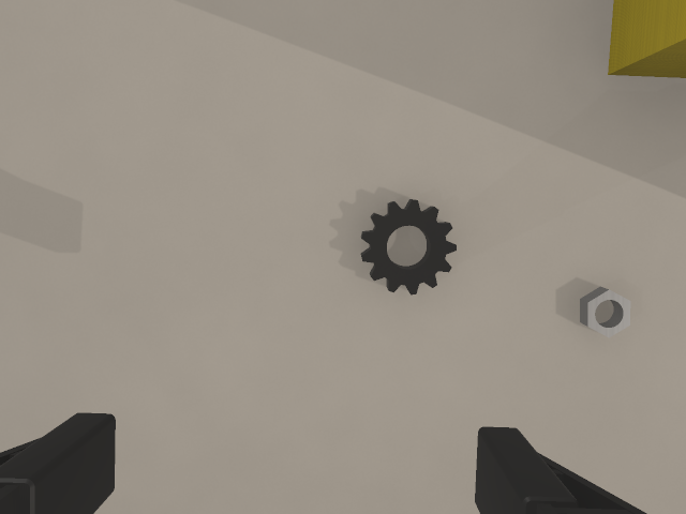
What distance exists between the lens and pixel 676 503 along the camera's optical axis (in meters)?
0.25

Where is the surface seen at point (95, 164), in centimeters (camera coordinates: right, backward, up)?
(-9.4, -23.5, 3.5)

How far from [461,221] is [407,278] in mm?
32

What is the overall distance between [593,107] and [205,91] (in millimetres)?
146

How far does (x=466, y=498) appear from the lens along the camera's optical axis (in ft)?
0.81

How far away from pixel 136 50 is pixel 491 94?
134mm

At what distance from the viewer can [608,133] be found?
0.23 m

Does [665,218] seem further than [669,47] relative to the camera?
Yes

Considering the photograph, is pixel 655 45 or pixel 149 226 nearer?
pixel 655 45

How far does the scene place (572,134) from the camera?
23.3cm

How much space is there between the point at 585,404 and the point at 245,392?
0.14m

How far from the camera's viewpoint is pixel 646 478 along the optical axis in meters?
0.25

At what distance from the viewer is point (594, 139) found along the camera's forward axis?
0.764 ft

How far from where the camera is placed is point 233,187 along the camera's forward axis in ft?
0.77

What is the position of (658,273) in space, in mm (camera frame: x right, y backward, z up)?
(123, -238, -6)

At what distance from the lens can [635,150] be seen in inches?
9.19
